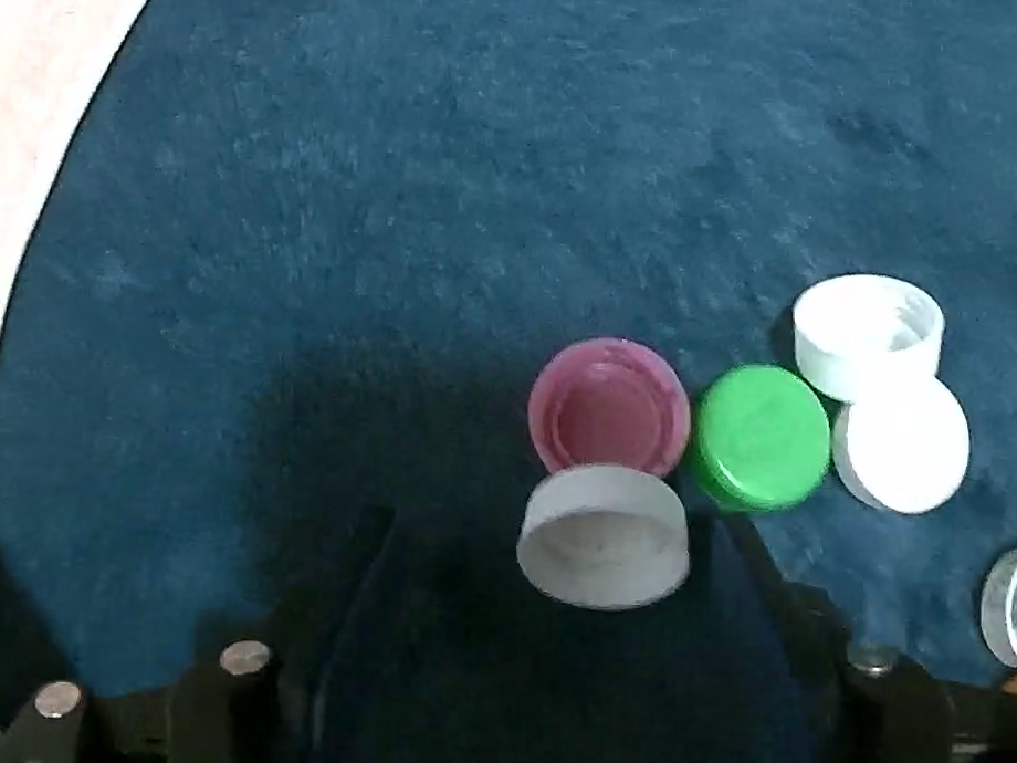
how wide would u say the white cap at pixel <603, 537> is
Just about 3.0cm.
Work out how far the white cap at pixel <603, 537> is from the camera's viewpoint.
11.7cm from the camera.
